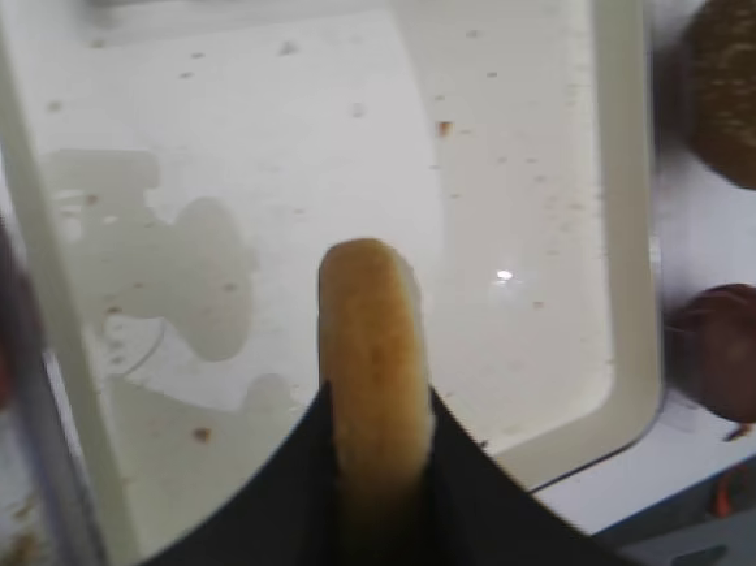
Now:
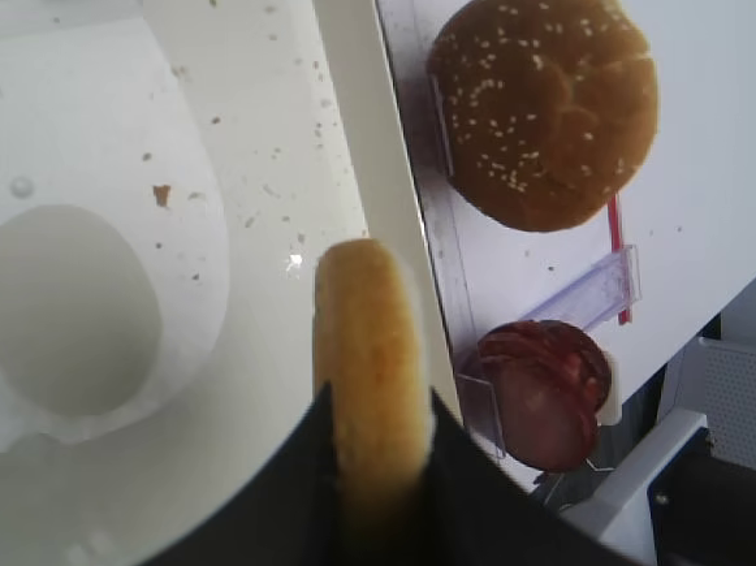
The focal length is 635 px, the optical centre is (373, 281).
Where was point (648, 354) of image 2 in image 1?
out of view
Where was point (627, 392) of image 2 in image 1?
out of view
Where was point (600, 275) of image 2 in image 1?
out of view
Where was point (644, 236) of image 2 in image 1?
out of view
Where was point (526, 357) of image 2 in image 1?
[737, 311]
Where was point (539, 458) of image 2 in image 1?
[734, 409]
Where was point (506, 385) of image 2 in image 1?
[712, 336]
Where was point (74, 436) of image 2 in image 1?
hidden
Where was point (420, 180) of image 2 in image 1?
[659, 133]
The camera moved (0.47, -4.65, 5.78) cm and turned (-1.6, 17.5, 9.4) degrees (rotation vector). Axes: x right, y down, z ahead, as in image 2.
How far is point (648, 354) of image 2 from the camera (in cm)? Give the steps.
Match in image 1: out of view, so can't triangulate
Depth ≈ 44.2 cm
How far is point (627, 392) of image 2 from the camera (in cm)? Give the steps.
Match in image 1: out of view, so can't triangulate
Depth ≈ 43.0 cm
